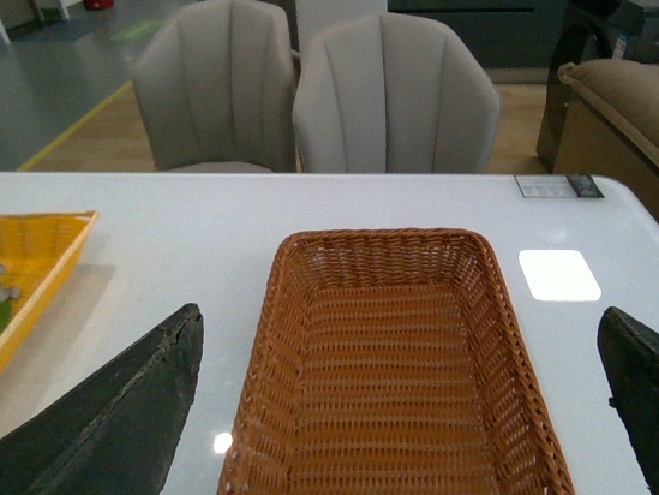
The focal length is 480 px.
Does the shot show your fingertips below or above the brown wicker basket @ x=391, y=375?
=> Above
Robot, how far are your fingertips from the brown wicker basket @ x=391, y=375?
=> Roughly 39.4 cm
